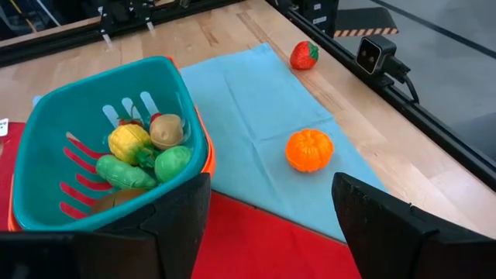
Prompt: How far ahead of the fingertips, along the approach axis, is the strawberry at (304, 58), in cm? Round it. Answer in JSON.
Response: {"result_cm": 33}

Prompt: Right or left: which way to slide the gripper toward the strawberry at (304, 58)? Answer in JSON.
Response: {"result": "right"}

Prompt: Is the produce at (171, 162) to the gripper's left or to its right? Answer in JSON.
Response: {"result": "left"}

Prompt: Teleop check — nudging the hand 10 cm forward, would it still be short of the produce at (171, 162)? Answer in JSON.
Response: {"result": true}

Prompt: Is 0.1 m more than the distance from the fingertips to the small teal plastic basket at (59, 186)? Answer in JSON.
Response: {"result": false}

